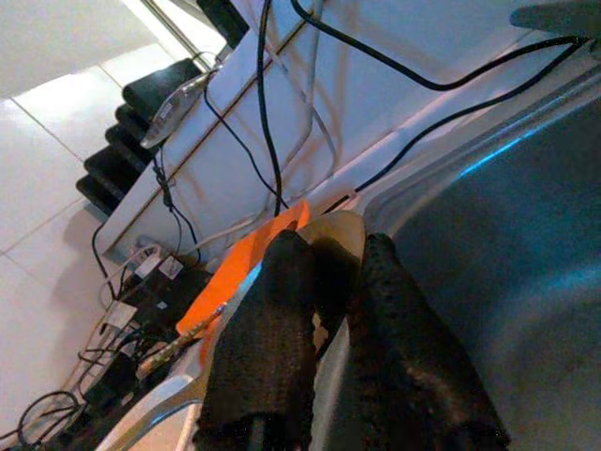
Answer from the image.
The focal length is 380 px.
**Question:** Could you tell me how far apart the point at <491, 318> and the point at <532, 122> really are? (Unit: inches) Format: JSON
**Answer:** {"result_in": 7.4}

**Question:** Find the distance between the point at <491, 318> and the camera. (Unit: inches) Format: JSON
**Answer:** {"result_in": 14.4}

**Question:** Checking: how far is the point at <577, 235> from my camera right now? (Unit: inches) Format: JSON
**Answer:** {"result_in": 13.1}

